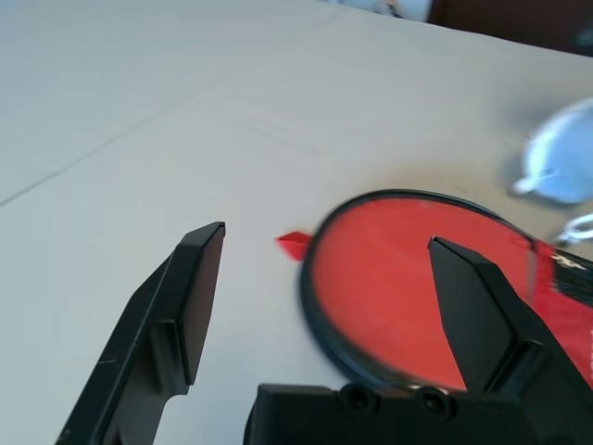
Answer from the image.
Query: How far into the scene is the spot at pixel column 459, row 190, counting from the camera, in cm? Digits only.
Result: 34.2
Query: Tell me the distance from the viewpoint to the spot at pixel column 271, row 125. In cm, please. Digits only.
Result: 41.3
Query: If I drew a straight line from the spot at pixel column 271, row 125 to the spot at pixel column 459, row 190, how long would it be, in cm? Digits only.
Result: 21.1
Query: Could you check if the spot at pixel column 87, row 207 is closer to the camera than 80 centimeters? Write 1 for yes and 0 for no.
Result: 1
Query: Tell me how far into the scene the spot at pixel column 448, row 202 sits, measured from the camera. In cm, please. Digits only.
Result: 31.3
